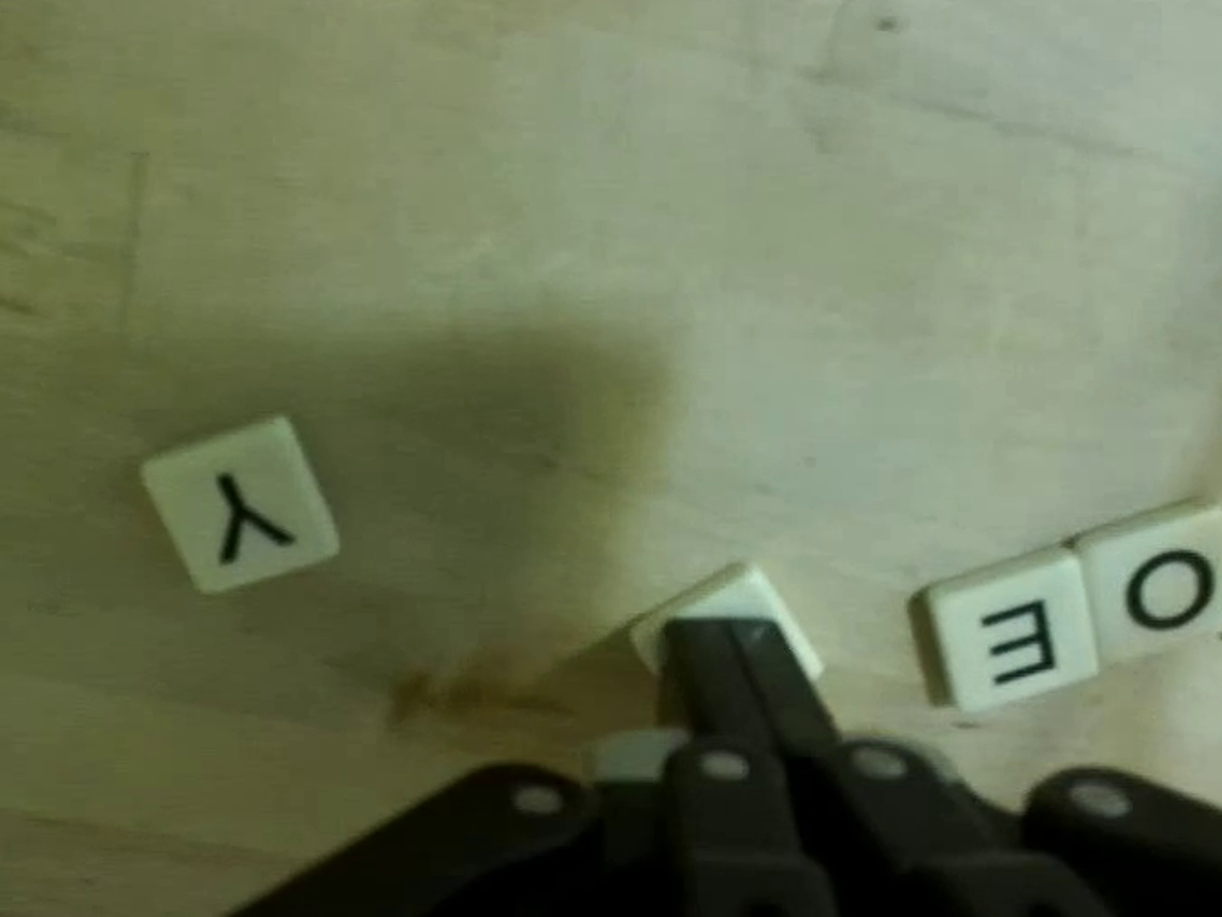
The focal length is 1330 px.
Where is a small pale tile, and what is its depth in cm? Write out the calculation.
Pixel: (233, 490)
Edge pixels: (169, 532), (314, 483)
Size in pixels = √((314 − 169)² + (532 − 483)²) = 153 px
Real size ≈ 1.9 cm
Depth = focal length × real size / size in pixels = 1330 × 1.9 / 153 = 16.5 cm
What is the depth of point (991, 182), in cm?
14.7
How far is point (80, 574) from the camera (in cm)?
16.9
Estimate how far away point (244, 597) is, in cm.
17.1
